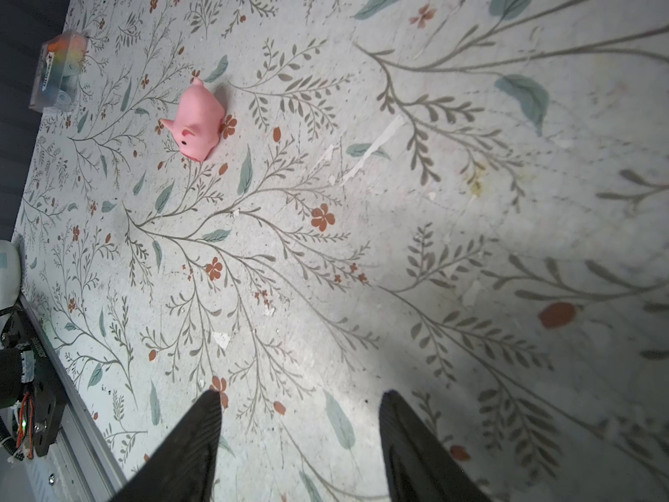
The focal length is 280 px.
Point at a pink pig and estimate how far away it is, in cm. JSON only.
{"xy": [199, 116], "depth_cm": 18.9}
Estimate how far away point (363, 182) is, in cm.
14.2
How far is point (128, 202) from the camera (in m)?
0.269
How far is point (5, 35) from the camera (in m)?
0.449
